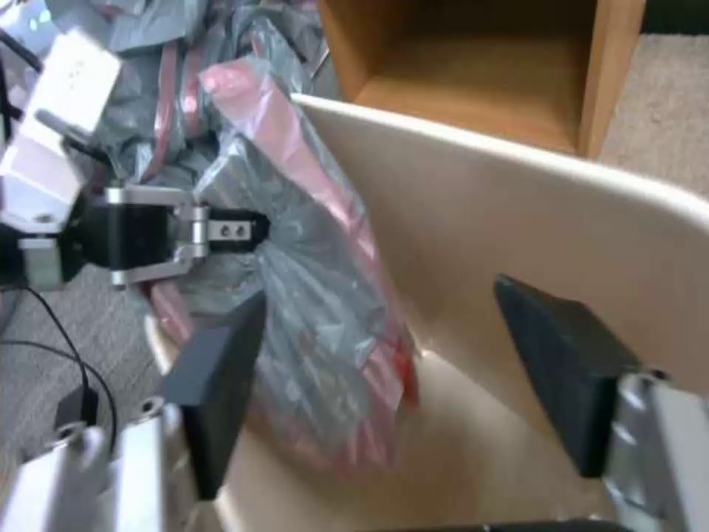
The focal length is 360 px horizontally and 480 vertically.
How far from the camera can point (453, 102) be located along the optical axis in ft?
1.967

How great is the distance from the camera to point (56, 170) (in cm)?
17.4

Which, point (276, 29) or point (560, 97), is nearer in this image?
point (560, 97)

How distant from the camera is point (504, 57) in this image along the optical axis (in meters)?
0.611

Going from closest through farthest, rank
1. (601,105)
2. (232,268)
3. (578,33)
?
(232,268), (601,105), (578,33)

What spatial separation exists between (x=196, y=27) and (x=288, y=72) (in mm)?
216

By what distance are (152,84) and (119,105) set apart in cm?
7.2

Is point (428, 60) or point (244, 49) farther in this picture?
point (244, 49)

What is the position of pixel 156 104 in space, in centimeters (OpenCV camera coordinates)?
(-39.6, -24.4, 70.9)

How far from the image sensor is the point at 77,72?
7.09 inches

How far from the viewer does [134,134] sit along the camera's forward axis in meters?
0.697

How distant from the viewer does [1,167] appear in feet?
0.540

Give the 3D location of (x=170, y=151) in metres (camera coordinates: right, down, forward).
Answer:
(-0.368, -0.173, 0.708)

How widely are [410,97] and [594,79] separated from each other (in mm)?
296

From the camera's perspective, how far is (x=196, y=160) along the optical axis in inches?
29.45

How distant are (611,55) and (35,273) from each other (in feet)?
1.915

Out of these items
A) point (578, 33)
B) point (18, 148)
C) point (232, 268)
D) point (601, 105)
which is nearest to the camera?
point (18, 148)

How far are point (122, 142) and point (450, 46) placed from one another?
2.122ft

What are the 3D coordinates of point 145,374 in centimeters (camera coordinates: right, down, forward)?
(-35.6, 13.4, 60.0)

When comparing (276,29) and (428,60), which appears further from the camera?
(276,29)

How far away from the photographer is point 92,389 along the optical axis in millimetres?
629

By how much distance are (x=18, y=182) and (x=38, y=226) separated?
0.054 feet

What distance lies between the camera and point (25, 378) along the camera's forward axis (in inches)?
27.54
